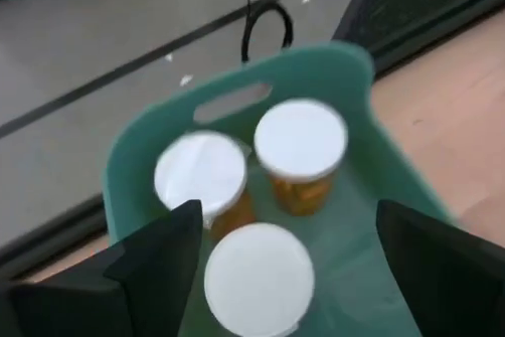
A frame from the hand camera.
Prompt: As viewed from the wrist camera, by how much is the teal bin at (323, 71) above or below the gripper's line (centimetres)?
Response: up 3.9cm

Prompt: Forward distance along the approach axis, fingertips to the teal bin at (323, 71) (centimetres)?
Response: 8.9cm

Prompt: How far the fingers are from the round white cap at (200, 171) (centimetres)?
Response: 6.1cm

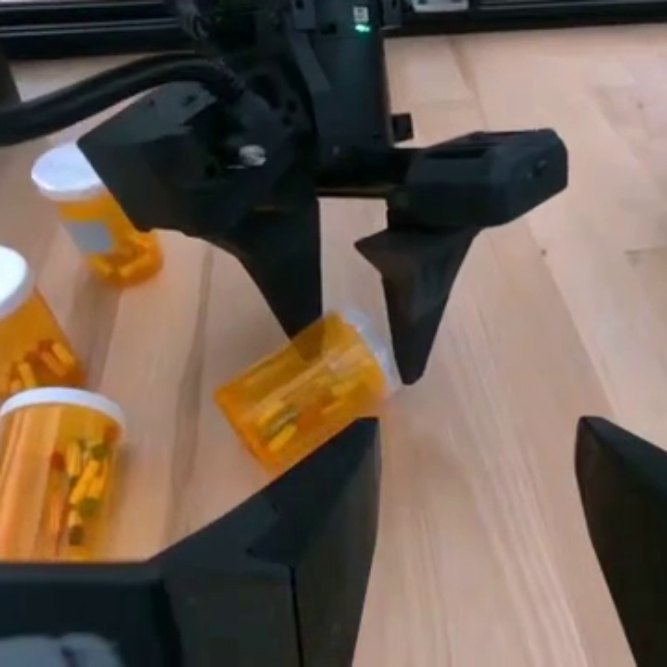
Prompt: Forward distance along the approach axis, fingertips to the orange medicine bottle at (60, 425) (centimetres)?
Response: 10.5cm

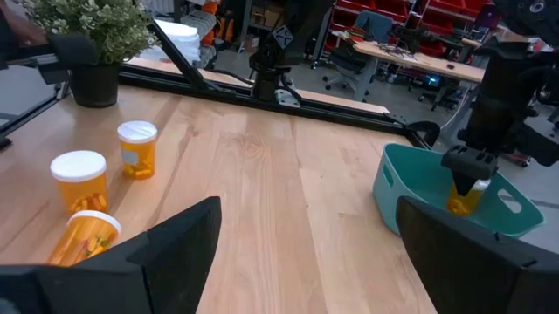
Prompt: Forward distance along the approach axis, fingertips to the teal bin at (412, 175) (centimetres)?
Response: 34.0cm

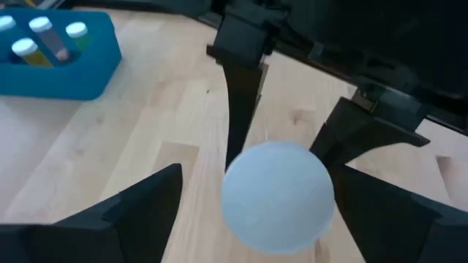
Prompt: Forward distance along the approach axis, fingertips to the round white cap at (23, 47) (centimetres)?
Response: 23.2cm

